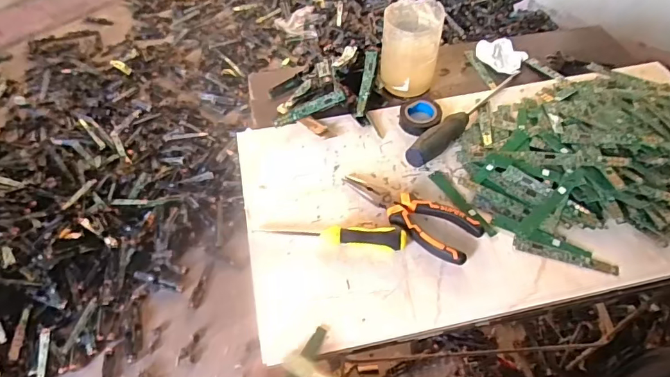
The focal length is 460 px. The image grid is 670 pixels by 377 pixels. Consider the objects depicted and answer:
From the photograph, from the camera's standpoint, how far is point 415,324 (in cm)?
41.4

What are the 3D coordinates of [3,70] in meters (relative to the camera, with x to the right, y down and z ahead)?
(-0.903, -0.323, 1.245)

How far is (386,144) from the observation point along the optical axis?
55.0 cm

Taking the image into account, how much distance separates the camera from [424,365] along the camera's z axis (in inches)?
31.76

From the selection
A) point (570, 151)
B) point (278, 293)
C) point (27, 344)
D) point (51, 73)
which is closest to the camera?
point (278, 293)

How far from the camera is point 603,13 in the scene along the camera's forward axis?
1114 millimetres

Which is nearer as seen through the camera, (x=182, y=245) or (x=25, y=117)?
(x=182, y=245)

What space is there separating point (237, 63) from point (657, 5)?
1010 millimetres

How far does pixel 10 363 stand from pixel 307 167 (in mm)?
669

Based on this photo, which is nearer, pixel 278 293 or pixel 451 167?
pixel 278 293

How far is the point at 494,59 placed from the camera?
63.3 cm

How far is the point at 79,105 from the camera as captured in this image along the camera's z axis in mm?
1149

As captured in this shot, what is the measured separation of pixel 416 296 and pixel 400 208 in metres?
0.092

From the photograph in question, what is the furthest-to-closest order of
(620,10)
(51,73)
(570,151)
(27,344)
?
1. (51,73)
2. (620,10)
3. (27,344)
4. (570,151)

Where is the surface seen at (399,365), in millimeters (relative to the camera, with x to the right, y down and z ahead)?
(113, 312, 804)

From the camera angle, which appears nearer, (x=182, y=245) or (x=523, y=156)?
(x=523, y=156)

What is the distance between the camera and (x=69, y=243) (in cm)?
85.9

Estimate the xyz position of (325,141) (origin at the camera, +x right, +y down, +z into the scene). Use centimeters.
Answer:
(-1.1, -5.7, 55.2)

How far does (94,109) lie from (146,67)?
0.190 metres

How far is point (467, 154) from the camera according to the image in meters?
0.521

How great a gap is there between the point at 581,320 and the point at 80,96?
1.235 m

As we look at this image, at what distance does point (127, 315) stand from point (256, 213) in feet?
1.712

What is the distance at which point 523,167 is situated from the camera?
19.22 inches
